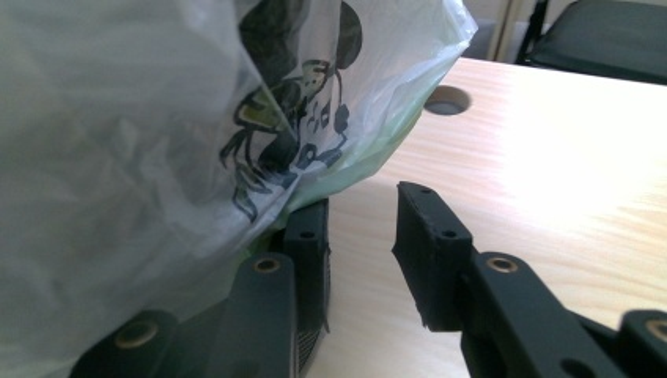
Input: How far is point (603, 111) from where the picture was taken? Measure in millimeters.
Output: The image puts point (603, 111) at a depth of 317 mm.
Input: Okay, point (480, 114) versus point (488, 355): which one's closer to the camera?
Output: Of point (480, 114) and point (488, 355), the camera is closer to point (488, 355).
Input: Which one is closer up, point (606, 44) or point (563, 260)?
Output: Of point (606, 44) and point (563, 260), the one in front from the camera's view is point (563, 260).
Input: From where this photo was taken, how far away is point (619, 303)? Measure in millimeters.
Output: The range from the camera to point (619, 303) is 203 mm.
Input: Calculate the distance from point (488, 355) to point (603, 111). Measure in millimeters.
Output: The actual distance between point (488, 355) and point (603, 111) is close to 345 mm.
Input: Estimate depth: point (320, 139). Measure in millimeters.
Output: The distance between the lens and point (320, 139) is 106 mm.
